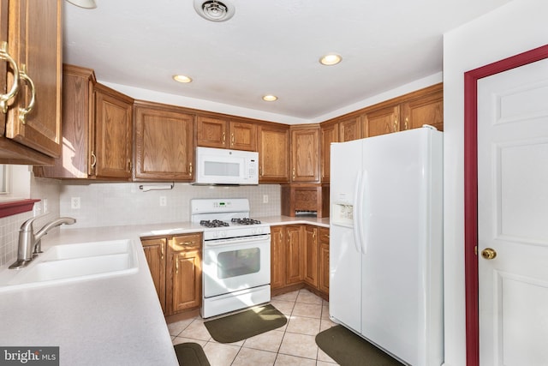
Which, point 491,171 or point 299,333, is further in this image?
point 299,333

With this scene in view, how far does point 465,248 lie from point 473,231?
0.13m

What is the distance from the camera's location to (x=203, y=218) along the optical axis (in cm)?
311

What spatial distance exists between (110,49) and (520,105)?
273 centimetres

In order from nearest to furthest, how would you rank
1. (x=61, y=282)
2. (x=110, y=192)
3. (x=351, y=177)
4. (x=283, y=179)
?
(x=61, y=282), (x=351, y=177), (x=110, y=192), (x=283, y=179)

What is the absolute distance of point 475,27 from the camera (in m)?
1.61

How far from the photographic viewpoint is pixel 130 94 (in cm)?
274

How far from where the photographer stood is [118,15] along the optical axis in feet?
5.17

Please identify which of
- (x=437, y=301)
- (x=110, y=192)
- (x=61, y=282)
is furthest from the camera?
(x=110, y=192)

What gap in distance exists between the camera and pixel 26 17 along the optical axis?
0.54m

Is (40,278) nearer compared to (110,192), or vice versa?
(40,278)

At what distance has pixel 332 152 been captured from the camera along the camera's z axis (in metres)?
2.48

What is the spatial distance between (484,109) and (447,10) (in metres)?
0.63

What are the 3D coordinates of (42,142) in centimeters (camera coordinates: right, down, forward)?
(-59, -10, 65)

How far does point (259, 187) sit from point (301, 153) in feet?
2.47

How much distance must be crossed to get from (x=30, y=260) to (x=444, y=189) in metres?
2.56

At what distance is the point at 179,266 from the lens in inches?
98.1

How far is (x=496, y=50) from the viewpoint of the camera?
5.01ft

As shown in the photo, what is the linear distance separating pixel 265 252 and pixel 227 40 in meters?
2.09

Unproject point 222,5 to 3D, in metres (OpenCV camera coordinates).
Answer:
(-0.30, -1.02, 1.48)

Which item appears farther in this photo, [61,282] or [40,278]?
[40,278]

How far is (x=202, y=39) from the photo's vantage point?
183 cm

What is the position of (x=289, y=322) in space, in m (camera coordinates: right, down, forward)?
(0.15, 1.35, 2.50)
